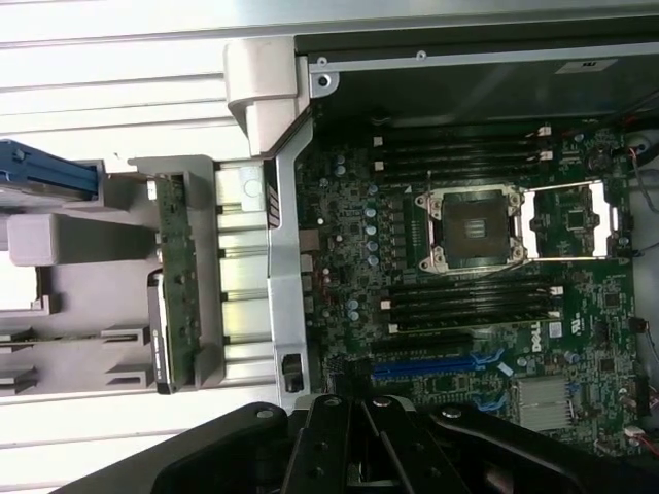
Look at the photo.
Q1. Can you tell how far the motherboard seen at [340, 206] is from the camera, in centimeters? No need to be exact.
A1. 35

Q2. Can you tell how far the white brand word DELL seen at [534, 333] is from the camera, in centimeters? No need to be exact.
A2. 36

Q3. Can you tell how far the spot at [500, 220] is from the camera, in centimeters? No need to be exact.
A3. 35

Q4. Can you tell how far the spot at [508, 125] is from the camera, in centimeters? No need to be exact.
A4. 35

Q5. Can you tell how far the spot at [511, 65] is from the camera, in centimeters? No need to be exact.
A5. 21

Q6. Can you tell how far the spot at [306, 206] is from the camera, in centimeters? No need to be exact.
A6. 35

